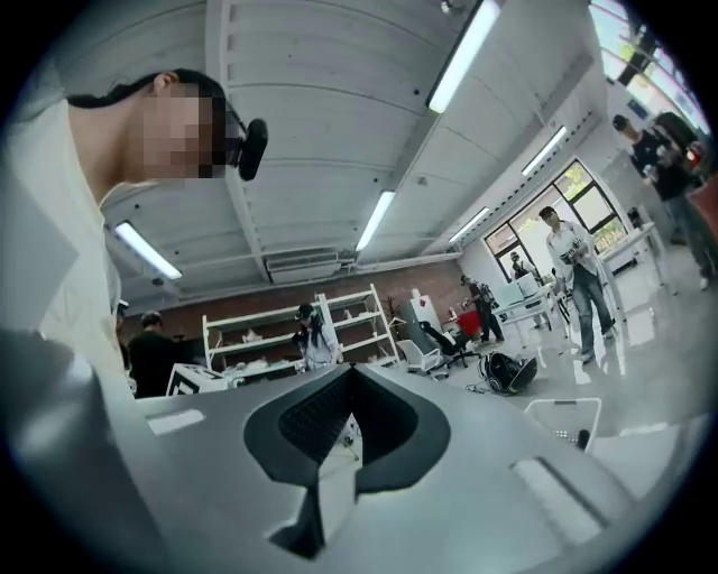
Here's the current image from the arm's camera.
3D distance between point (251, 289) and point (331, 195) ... 2.43 m
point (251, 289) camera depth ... 3.14 m
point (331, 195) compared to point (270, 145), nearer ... point (270, 145)
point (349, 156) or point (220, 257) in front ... point (349, 156)
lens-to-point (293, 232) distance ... 2.56 m
